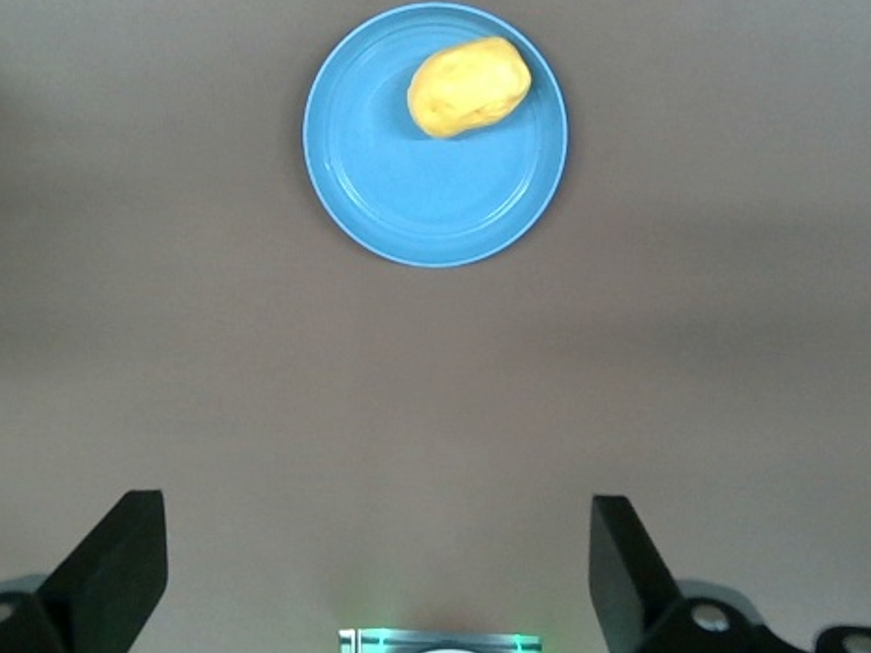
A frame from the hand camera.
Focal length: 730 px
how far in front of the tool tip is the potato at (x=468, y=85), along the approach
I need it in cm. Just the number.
35.9

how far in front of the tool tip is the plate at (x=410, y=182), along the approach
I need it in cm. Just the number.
41.3

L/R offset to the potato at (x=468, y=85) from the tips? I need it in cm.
3.9 to the right

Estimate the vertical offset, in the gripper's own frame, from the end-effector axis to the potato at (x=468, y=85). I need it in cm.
13.3 up

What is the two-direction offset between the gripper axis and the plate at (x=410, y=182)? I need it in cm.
0.3 to the left, 6.4 up

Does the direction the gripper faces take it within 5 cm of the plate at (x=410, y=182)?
no

